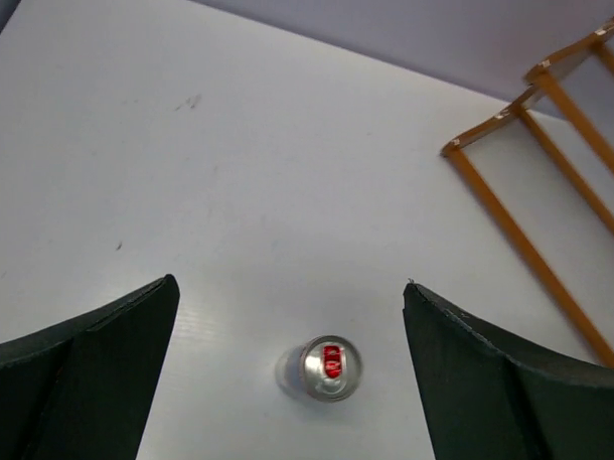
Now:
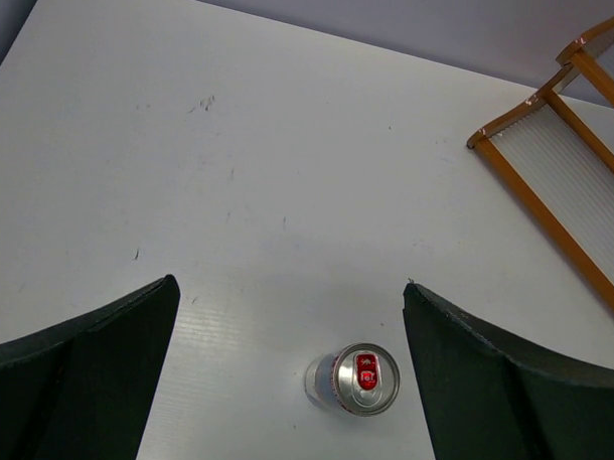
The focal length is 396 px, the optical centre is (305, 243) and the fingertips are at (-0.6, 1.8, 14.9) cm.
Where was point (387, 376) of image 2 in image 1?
[350, 366]
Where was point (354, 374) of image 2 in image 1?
[321, 364]
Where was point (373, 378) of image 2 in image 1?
[338, 368]
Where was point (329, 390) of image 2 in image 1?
[297, 378]
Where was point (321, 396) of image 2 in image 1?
[291, 384]
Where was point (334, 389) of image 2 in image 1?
[301, 377]
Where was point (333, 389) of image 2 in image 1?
[300, 377]
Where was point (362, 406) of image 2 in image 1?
[327, 393]
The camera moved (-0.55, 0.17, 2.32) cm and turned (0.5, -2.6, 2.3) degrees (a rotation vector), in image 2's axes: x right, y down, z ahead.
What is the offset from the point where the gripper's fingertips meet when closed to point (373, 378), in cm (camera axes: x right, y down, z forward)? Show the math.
Same point in image 1: (338, 368)
Lens distortion: small
Without the rotation = (338, 368) rotated by (-0.5, 2.6, -2.3) degrees = (361, 371)
Shift in x = 361 - 373 = -12 px
Pixels from centre = 361 - 305 = 56 px
Depth = (focal length · move right - pixels from centre · move ahead) / shift = (396 · (-0.55) - 56 · 2.32) / (-12) = (-217.8 - 129.92) / (-12) = -347.72 / (-12) = 29.0 cm
Right of the camera = (x - centre x) · depth / focal length = (373 - 305) · 29.0 / 396 = 5.0 cm
Down from the camera = (y - centre y) · depth / focal length = (378 - 243) · 29.0 / 396 = 9.9 cm
From the fingertips = (right, down, depth) - fingertips = (5.0, 9.9, 29.0) - (-0.6, 1.8, 14.9) = (5.6, 8.1, 14.1) cm
Would the fingertips close on that exact spot? no
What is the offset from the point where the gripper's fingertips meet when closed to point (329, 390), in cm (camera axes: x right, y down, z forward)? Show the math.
Same point in image 1: (297, 378)
Lens distortion: small
Without the rotation = (297, 378) rotated by (-0.5, 2.6, -2.3) degrees = (320, 382)
Shift in x = 320 - 329 = -9 px, too small to triangulate
Estimated depth ≈ 29.4 cm
Right of the camera = (x - centre x) · depth / focal length = (329 - 305) · 29.4 / 396 = 1.8 cm
Down from the camera = (y - centre y) · depth / focal length = (390 - 243) · 29.4 / 396 = 10.9 cm
From the fingertips = (right, down, depth) - fingertips = (1.8, 10.9, 29.4) - (-0.6, 1.8, 14.9) = (2.4, 9.1, 14.5) cm
Would the fingertips close on that exact spot? no
